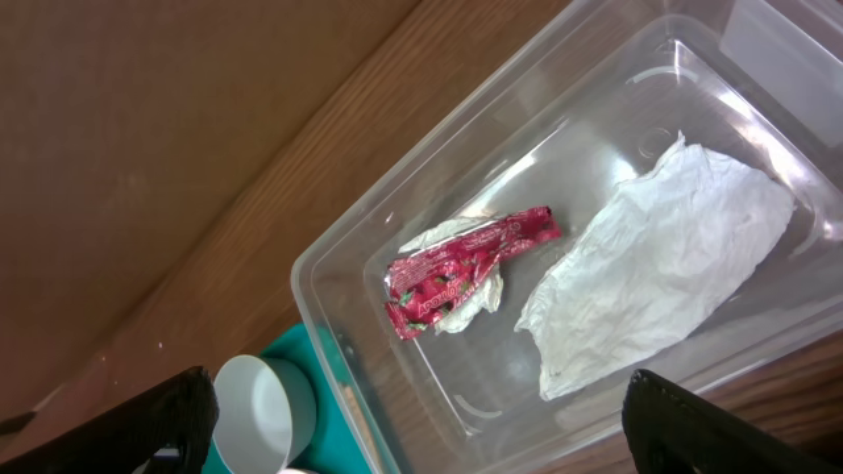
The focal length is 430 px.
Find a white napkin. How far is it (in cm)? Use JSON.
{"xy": [682, 232], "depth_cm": 26.4}
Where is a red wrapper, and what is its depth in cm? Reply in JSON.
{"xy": [435, 278], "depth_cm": 31.5}
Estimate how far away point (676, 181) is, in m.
0.270
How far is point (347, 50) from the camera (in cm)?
40.7
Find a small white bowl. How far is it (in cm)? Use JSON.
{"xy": [265, 427], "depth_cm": 45.7}
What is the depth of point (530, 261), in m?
0.323
